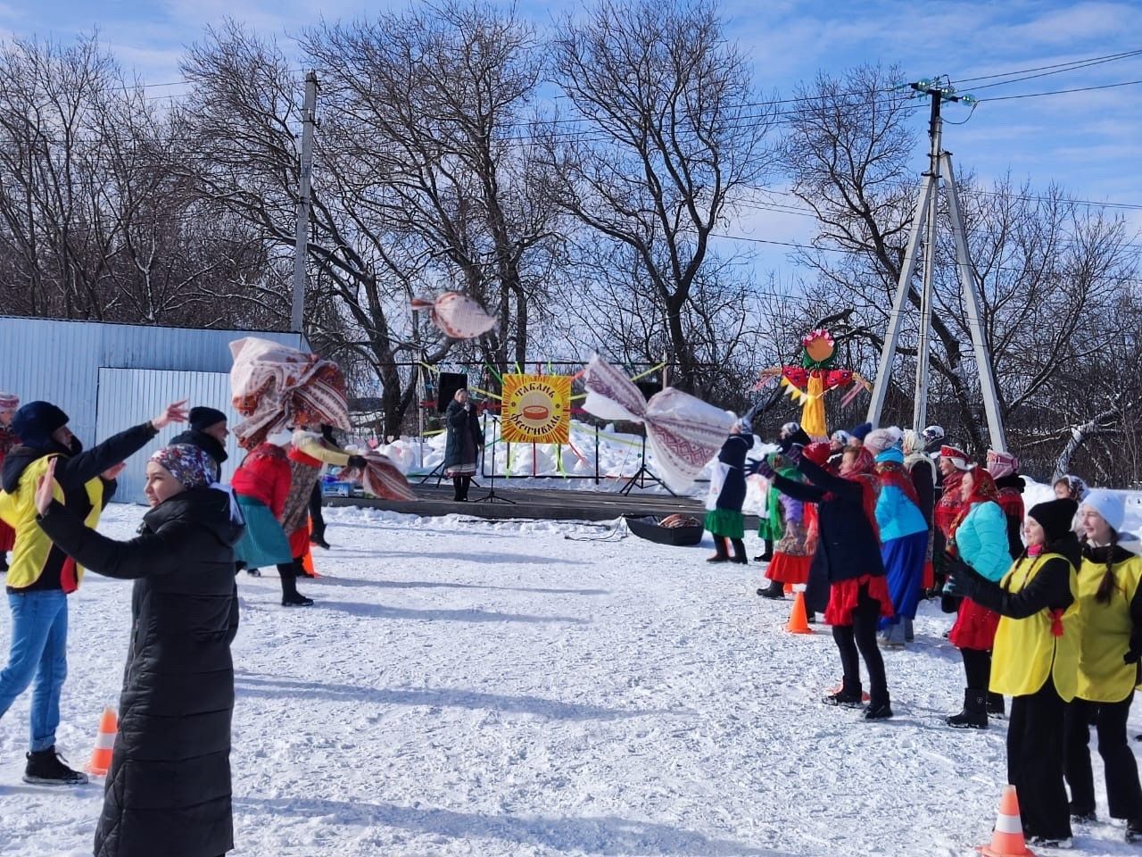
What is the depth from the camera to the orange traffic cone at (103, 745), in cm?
493.0
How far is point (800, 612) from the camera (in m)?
8.836
